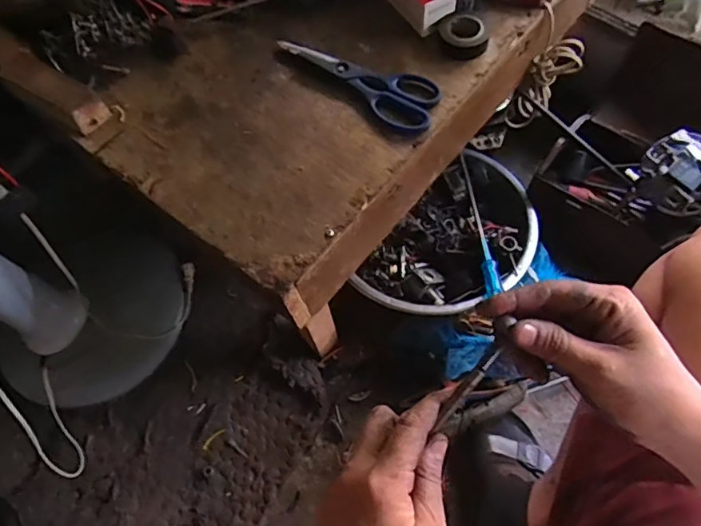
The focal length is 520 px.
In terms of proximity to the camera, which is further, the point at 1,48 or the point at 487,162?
the point at 487,162

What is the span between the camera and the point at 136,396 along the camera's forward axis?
760 mm

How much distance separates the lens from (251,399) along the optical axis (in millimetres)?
747

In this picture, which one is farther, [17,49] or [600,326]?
[17,49]

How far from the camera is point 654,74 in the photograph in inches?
30.74

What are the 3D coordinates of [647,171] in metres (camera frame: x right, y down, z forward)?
(0.383, -0.118, 0.672)

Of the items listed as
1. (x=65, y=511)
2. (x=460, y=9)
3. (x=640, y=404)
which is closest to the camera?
(x=640, y=404)

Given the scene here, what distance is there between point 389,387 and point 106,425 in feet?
1.337

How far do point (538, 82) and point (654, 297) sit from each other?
35.2cm

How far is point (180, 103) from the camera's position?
58.7 cm

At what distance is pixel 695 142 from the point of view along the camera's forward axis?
25.91 inches

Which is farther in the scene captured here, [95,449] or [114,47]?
[95,449]

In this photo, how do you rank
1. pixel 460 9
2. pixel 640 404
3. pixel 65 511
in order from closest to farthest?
pixel 640 404 < pixel 460 9 < pixel 65 511

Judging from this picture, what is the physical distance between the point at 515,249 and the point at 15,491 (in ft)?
2.506

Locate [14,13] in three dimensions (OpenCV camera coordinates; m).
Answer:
(-0.389, -0.290, 0.603)

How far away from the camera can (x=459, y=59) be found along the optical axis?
593 millimetres

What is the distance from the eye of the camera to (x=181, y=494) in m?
0.702

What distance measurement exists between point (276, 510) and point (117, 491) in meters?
0.221

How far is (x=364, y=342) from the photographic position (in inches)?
31.25

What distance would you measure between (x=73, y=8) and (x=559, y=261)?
715mm

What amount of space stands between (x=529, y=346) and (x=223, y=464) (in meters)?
0.545

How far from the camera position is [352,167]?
1.743ft

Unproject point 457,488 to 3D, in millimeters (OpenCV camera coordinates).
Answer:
(142, 299, 690)
